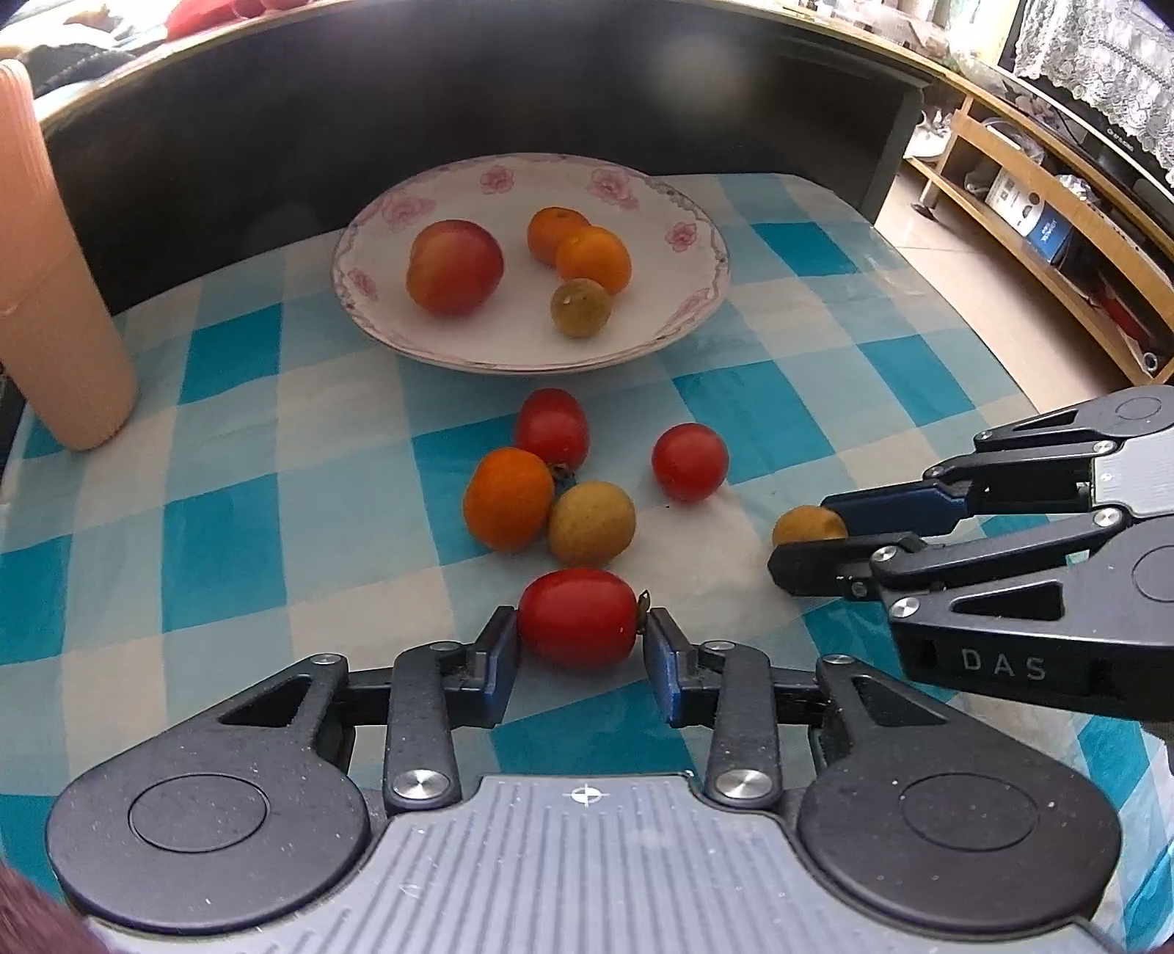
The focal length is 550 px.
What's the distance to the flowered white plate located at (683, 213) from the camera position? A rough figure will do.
26 cm.

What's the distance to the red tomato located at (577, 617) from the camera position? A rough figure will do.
14 cm.

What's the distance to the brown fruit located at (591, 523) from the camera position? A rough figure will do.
17 cm.

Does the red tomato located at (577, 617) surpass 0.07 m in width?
No.

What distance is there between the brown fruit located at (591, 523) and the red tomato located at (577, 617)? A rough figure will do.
4 cm.

